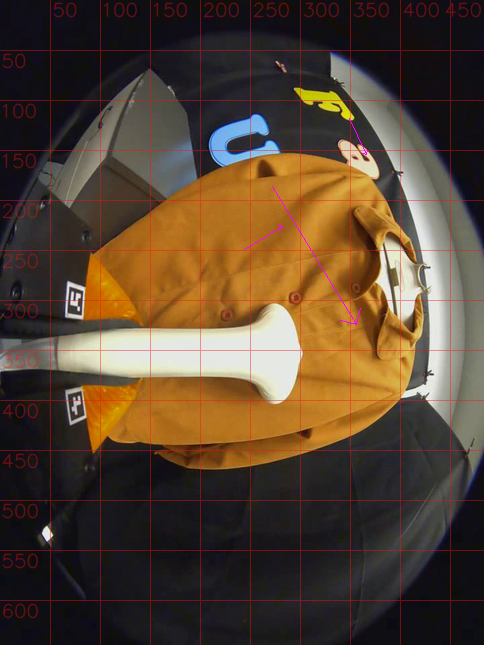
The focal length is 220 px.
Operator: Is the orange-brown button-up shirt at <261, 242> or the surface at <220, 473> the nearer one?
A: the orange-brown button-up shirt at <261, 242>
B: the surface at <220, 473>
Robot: A
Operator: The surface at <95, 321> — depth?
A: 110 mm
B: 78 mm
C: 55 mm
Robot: B
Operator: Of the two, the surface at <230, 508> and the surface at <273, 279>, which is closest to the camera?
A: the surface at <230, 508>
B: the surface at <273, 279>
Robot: B
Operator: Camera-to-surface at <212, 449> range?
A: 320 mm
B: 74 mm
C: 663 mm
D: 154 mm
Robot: A
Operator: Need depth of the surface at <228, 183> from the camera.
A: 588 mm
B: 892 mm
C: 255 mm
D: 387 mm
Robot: C
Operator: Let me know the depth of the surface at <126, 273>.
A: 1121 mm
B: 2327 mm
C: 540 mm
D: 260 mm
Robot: D
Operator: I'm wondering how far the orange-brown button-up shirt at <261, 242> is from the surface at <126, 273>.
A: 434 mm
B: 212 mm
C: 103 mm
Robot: B
